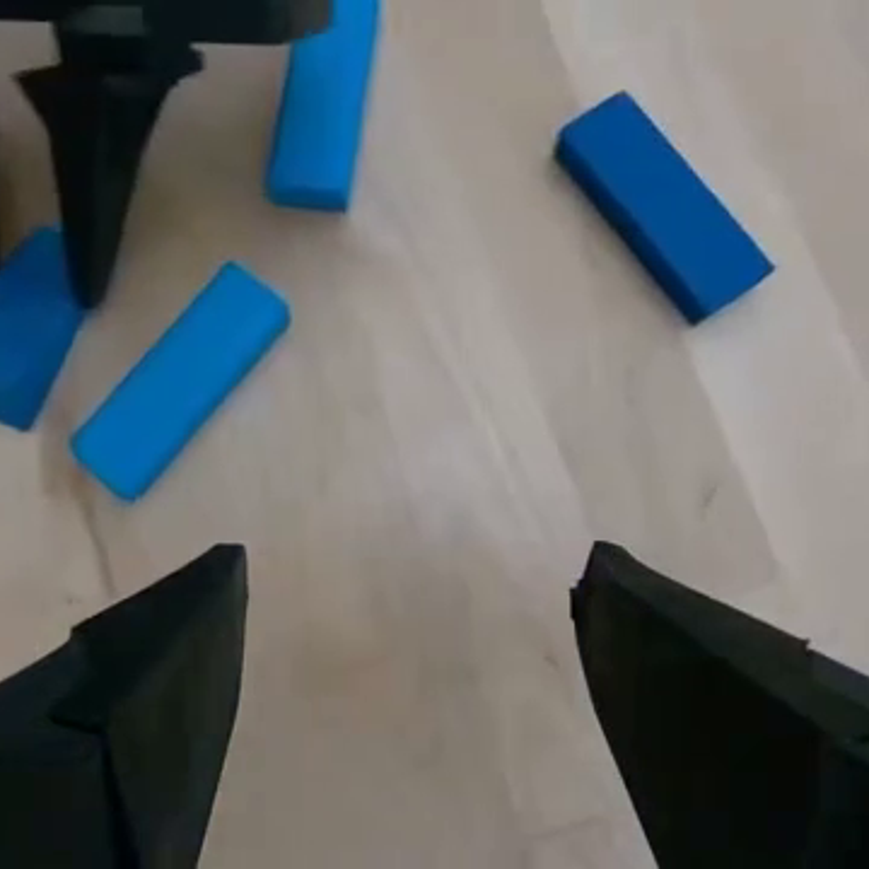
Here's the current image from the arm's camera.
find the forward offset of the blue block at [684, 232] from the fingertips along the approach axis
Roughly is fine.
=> ~6 inches
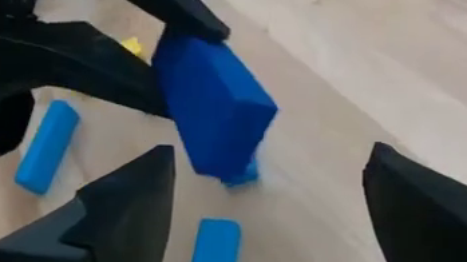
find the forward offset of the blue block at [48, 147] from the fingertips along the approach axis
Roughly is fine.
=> ~9 inches
